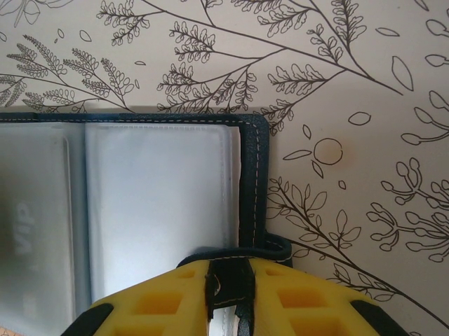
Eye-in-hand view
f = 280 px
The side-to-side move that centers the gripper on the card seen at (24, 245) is 90 mm left.
